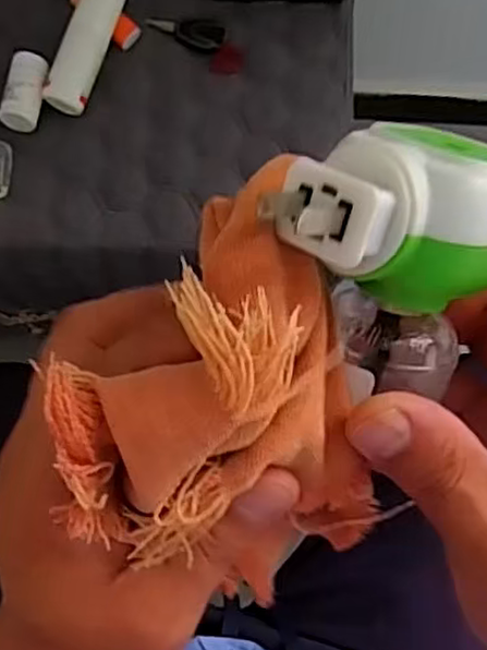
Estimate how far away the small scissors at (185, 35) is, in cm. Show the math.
Edge pixels: (146, 27), (225, 27)
Actual size across the line of sight ~ 7.2 cm
Size in pixels = 225 - 146 = 79 px
Focal length ~ 730 px
Distance from the camera = focal length * actual size / size in pixels = 730 * 7.2 / 79 = 66.5 cm
